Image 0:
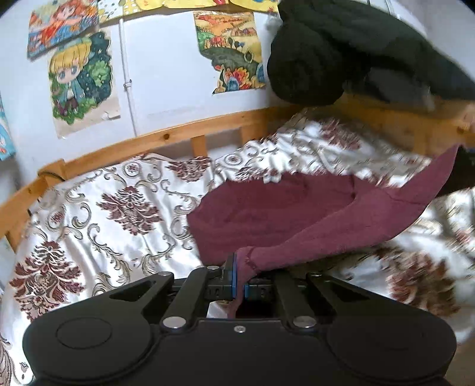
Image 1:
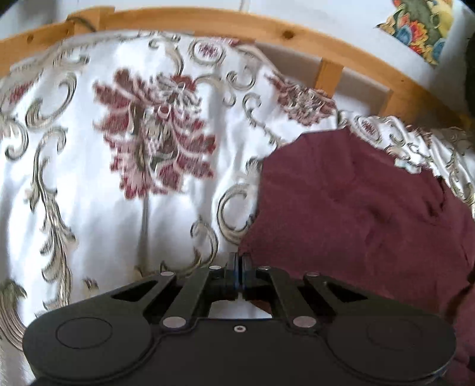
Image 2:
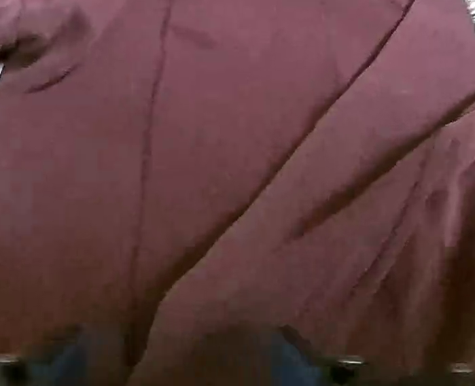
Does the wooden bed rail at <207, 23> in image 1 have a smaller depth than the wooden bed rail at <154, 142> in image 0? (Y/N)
Y
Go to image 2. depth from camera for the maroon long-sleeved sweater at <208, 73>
0.322 metres
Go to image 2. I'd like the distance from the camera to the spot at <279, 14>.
0.376 metres
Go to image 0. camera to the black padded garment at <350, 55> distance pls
0.488 metres
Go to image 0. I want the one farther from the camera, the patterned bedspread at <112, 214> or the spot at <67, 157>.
the spot at <67, 157>
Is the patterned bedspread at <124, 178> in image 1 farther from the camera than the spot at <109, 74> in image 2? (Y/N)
N
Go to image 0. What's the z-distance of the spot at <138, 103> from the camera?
0.676 metres
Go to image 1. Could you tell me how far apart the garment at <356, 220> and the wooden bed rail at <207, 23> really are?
0.423 metres
